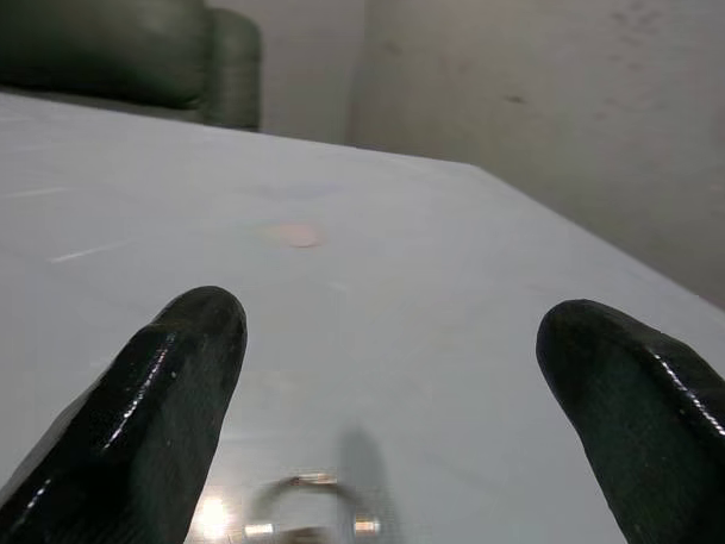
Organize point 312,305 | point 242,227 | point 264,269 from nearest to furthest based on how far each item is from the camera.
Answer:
1. point 312,305
2. point 264,269
3. point 242,227

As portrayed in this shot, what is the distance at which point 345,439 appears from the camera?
0.702 feet

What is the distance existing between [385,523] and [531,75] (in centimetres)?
86.2

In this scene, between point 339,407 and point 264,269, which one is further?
point 264,269

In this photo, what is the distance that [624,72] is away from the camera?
81.7cm

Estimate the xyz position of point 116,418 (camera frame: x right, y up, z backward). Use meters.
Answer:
(-0.031, -0.018, -0.059)

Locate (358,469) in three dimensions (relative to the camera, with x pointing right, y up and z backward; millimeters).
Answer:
(-2, -84, -201)

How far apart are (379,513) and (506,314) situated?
20.4 centimetres

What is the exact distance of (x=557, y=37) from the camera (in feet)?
2.74

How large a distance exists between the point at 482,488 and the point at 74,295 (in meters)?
0.24

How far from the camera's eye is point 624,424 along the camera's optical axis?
75 mm

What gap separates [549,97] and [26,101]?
2.976ft

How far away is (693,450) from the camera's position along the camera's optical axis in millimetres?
62

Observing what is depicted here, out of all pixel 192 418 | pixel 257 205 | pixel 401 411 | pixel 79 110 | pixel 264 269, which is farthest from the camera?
pixel 79 110

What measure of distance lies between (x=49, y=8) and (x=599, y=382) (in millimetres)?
1299

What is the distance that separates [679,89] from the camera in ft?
2.58

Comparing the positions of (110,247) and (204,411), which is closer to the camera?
(204,411)

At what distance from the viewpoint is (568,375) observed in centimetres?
9.1

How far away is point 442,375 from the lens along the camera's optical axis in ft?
0.88

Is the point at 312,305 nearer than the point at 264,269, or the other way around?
the point at 312,305

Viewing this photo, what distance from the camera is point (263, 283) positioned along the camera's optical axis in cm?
32.7

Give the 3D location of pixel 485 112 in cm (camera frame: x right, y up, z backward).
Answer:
(23.7, 30.9, -92.7)

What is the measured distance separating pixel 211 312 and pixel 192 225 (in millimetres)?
324
